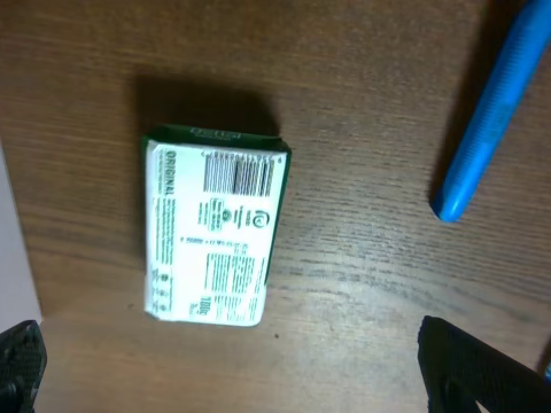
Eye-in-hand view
Query: How would you describe where the box at 216,170 is, relative to the fingers, on all three gripper axes (cm)? Use signs: + is right and down and forward.
Result: (-0.2, -2.5, +5.9)
